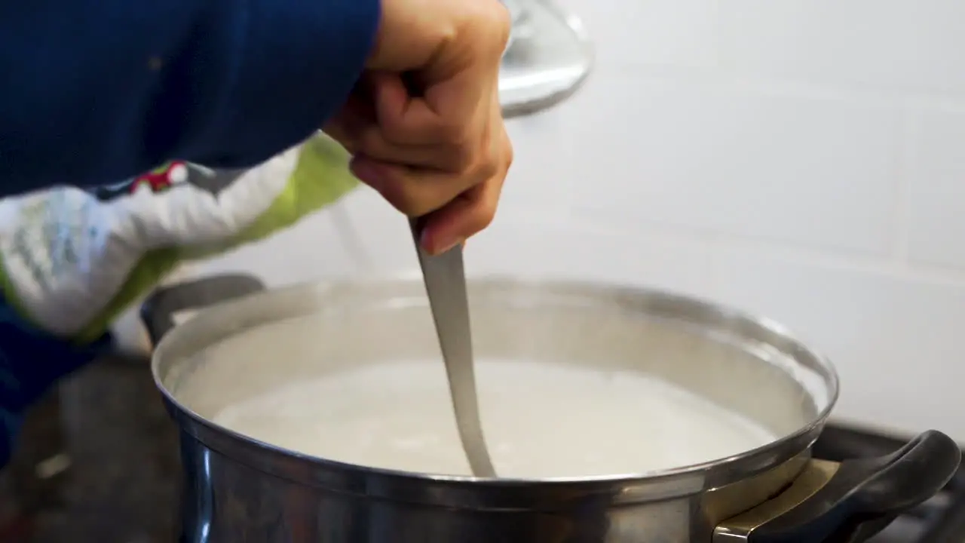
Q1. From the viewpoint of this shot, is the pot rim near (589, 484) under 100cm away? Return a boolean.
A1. true

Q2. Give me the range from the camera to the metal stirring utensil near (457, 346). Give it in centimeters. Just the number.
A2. 65.3

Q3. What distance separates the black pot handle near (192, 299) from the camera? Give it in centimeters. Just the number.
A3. 82.8

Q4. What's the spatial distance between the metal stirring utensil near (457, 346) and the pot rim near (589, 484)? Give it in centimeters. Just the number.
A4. 12.4

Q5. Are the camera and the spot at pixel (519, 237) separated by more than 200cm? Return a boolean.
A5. false

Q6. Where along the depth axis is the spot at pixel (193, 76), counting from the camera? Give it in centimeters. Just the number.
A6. 48.0

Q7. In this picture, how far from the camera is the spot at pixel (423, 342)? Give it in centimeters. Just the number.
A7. 81.8

